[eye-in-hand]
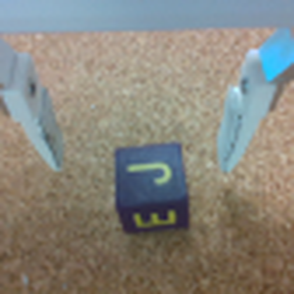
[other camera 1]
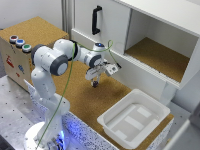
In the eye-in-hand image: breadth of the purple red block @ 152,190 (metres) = 0.04
